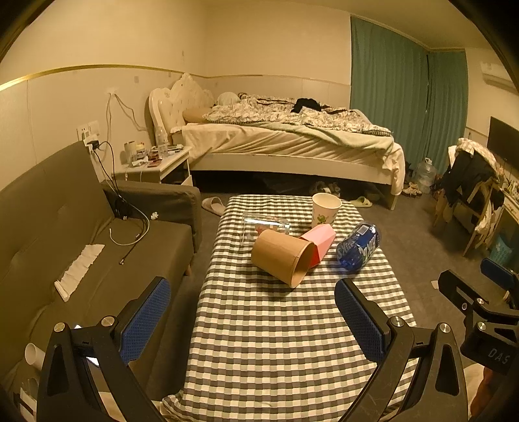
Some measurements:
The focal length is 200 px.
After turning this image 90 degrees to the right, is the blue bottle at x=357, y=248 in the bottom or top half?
Bottom.
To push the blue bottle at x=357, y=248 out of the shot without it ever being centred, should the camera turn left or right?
Left.
